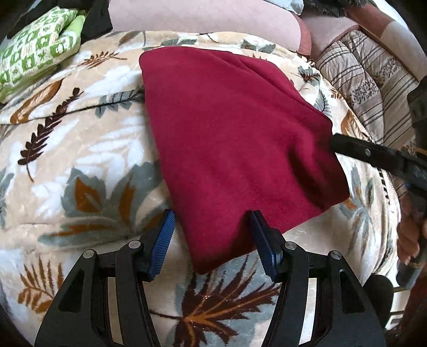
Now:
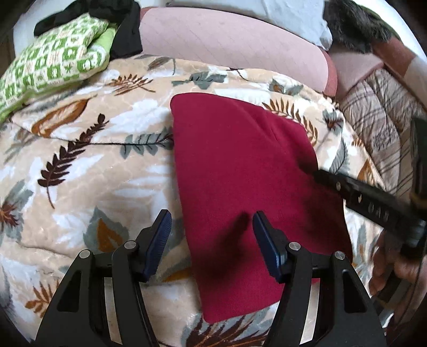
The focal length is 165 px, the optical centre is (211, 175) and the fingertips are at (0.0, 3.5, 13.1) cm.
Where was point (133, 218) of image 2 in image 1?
[109, 169]
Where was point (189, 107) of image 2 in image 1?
[157, 60]
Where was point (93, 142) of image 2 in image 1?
[68, 111]
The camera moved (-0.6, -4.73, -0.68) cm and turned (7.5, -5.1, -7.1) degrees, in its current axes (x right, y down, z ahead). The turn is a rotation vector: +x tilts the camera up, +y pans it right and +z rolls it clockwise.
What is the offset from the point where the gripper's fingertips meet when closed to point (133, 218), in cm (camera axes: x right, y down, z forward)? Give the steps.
In image 1: (109, 169)
Lens distortion: too large to triangulate
Depth by eye ≈ 16.7 cm
Right of the camera ≈ -8.7 cm
Down from the camera ≈ 4.9 cm
Offset = (right, down, depth) − fingertips = (-8.7, 4.9, 16.7) − (0.0, 3.5, 13.1) = (-8.7, 1.4, 3.6) cm
Between the fingers? no
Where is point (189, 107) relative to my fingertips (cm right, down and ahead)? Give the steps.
In image 1: (157, 60)
Lens distortion: too large to triangulate
Depth by eye ≈ 19.7 cm
Right of the camera ≈ -2.8 cm
Down from the camera ≈ -8.7 cm
Offset = (right, down, depth) − fingertips = (-2.8, -8.7, 19.7) − (0.0, 3.5, 13.1) = (-2.8, -12.2, 6.6) cm
Between the fingers? no
